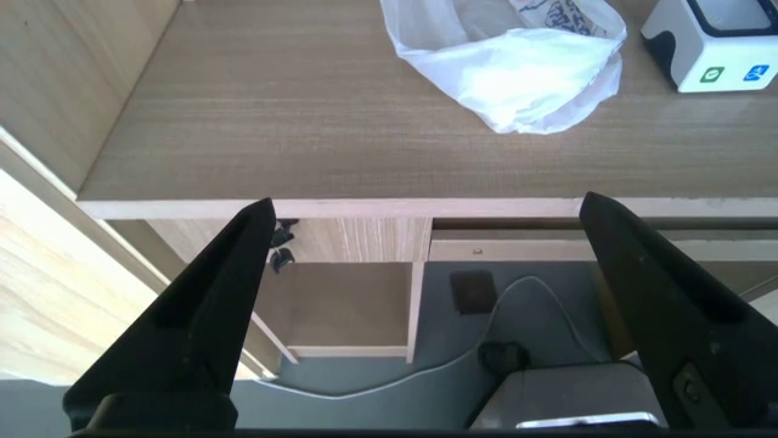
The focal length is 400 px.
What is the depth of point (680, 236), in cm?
45.1
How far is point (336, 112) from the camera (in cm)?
41.3
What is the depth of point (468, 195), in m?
0.357
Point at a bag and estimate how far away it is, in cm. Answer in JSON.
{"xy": [519, 56], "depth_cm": 34.5}
